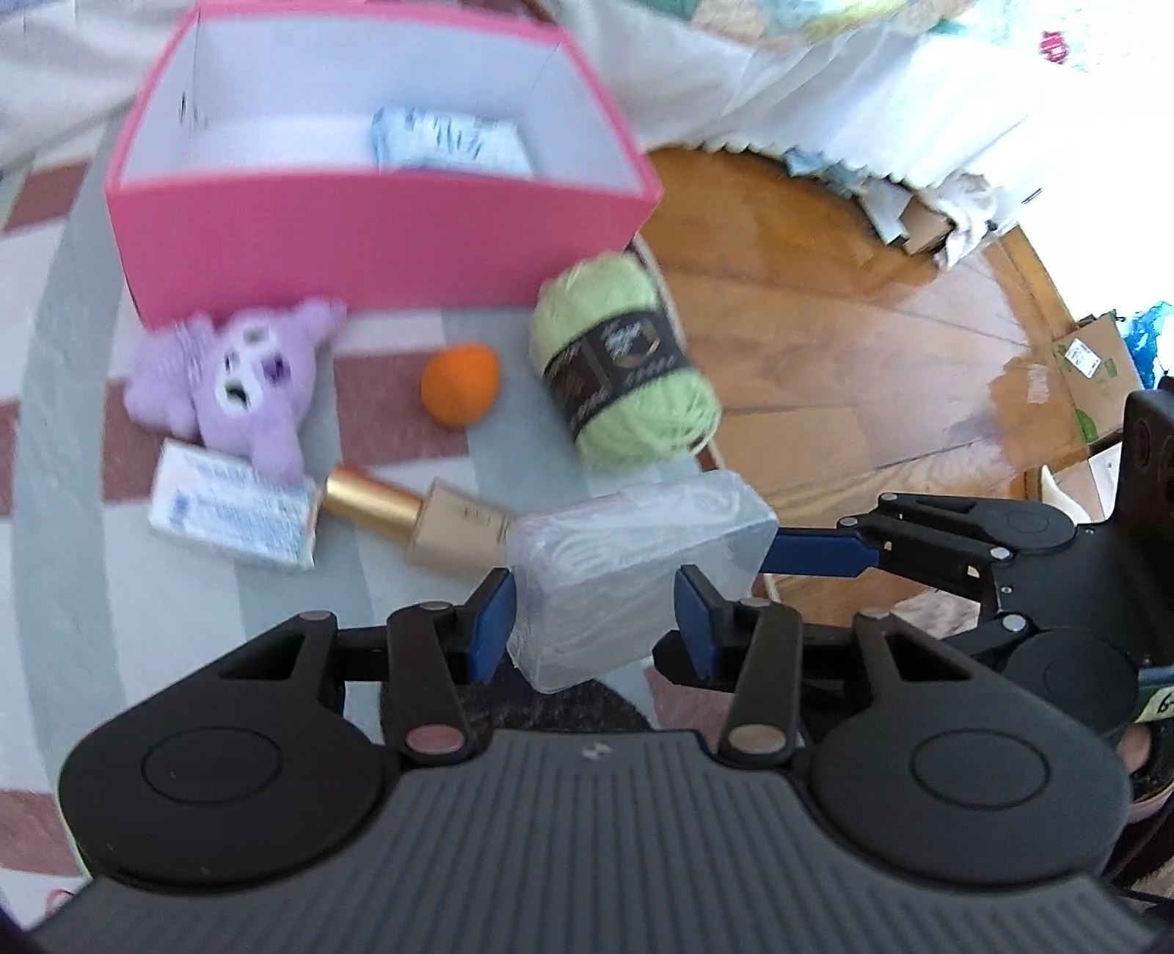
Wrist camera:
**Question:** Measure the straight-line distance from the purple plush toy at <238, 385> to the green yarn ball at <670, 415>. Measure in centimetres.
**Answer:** roughly 21.0 cm

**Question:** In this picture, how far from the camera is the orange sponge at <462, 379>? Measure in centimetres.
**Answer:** roughly 26.9 cm

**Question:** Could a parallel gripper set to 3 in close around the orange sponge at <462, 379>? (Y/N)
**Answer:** Y

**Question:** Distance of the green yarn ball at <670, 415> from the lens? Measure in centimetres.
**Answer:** roughly 27.6 cm

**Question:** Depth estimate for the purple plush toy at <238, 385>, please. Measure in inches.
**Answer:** roughly 8.3 in

